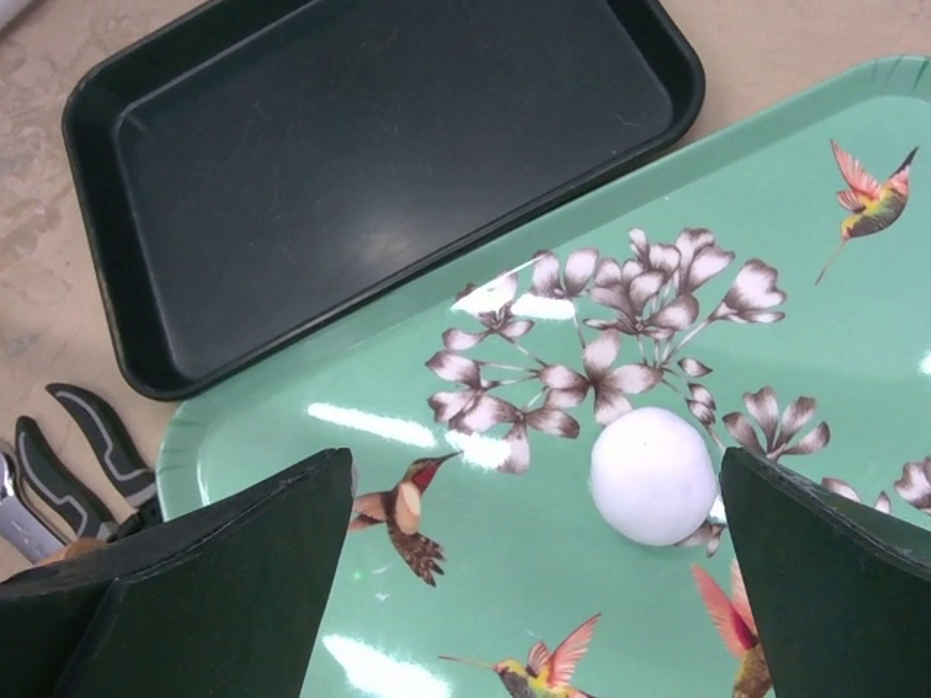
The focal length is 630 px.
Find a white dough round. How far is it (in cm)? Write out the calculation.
Position in the image: (652, 471)
Edge pixels: (606, 430), (700, 524)
Span in pixels = √((700 − 606)² + (524 − 430)²) = 133 px
Actual span ≈ 5.6 cm
Depth = focal length × actual span ÷ span in pixels = 630 × 5.6 ÷ 133 = 26.5 cm
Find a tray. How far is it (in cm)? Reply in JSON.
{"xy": [896, 374], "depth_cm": 27.8}
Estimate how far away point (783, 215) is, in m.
0.306
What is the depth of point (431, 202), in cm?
34.8
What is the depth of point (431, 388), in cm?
31.9
